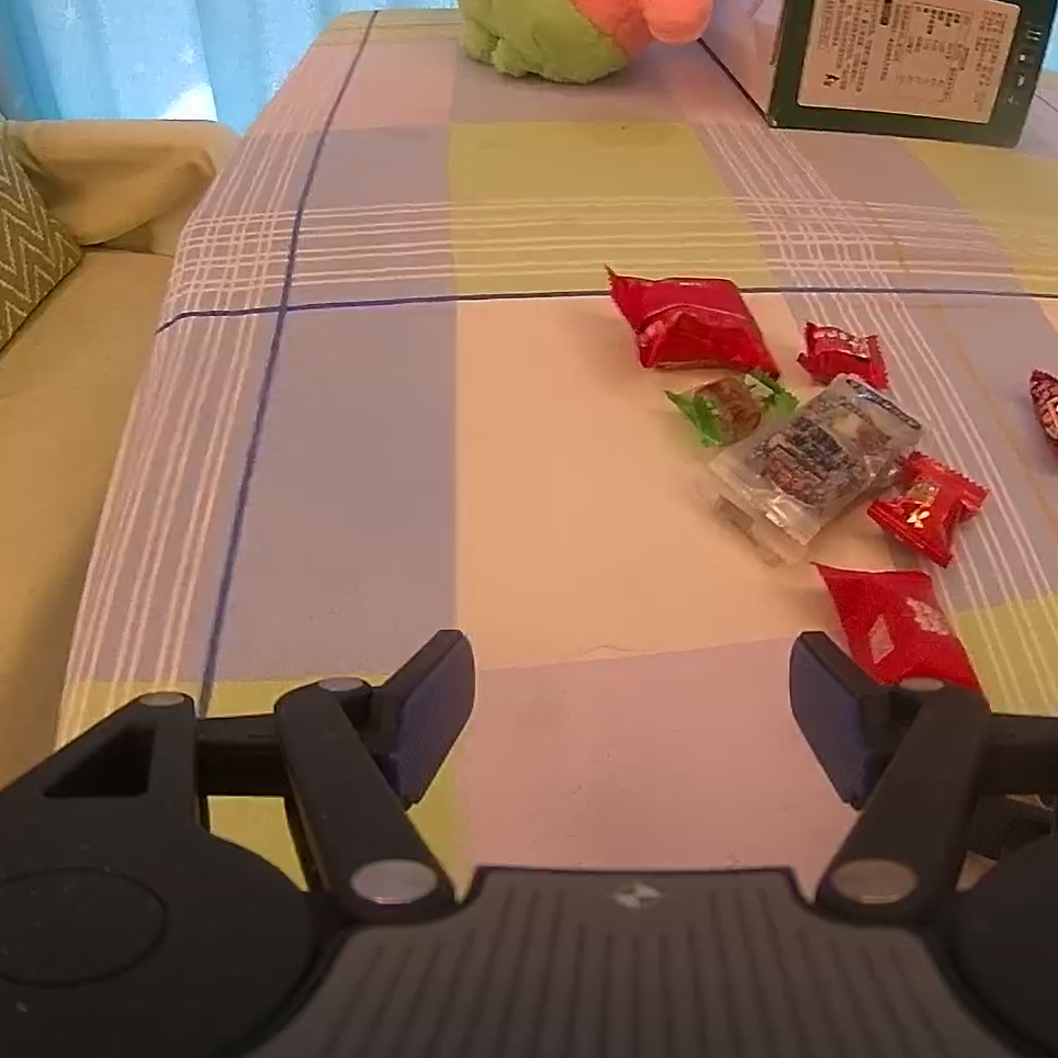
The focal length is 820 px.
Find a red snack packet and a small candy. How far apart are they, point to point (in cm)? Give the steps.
Red snack packet: pixel (684, 321), depth ≈ 31.0 cm
Small candy: pixel (830, 350), depth ≈ 32.0 cm
Offset in the image plane ≈ 6.0 cm
Depth offset = 32.0 − 31.0 = 1.0 cm
Distance = √(offset in the image plane² + depth offset²) = √(6.0² + 1.0²) = 6.1 cm
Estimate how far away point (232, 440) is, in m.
0.282
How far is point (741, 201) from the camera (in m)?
0.423
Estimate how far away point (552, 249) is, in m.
0.378
